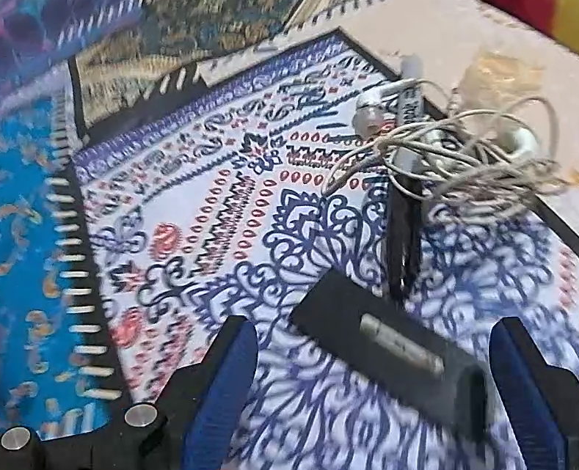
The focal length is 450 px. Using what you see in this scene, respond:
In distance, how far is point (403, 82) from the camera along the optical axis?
0.199m

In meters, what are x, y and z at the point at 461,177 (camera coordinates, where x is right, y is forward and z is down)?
(0.064, 0.160, -0.021)

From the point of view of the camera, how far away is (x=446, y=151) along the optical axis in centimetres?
16.4

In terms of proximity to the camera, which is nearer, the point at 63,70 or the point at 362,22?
the point at 362,22

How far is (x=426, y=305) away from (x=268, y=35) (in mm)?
197

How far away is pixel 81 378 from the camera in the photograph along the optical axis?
0.521ft

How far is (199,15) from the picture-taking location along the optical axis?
307mm

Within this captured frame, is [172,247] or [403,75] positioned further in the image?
[403,75]

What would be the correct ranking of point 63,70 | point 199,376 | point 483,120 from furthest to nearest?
point 63,70 → point 483,120 → point 199,376

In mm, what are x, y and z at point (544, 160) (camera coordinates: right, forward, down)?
(105, 165, -31)

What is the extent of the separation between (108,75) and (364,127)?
19.2cm

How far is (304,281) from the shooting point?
0.532ft

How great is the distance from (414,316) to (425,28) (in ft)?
0.579

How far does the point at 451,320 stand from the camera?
14.1 centimetres

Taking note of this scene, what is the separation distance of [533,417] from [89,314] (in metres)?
0.165

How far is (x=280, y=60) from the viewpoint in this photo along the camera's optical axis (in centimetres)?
24.3

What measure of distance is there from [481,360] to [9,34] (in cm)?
43.9

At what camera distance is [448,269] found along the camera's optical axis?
15.1cm

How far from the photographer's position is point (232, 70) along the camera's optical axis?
0.247 meters

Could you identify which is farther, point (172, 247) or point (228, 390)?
point (172, 247)

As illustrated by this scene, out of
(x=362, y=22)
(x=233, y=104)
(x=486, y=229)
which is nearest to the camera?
(x=486, y=229)

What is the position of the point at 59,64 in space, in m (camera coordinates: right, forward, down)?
(-0.195, 0.320, -0.134)

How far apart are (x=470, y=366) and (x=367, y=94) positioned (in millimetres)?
136
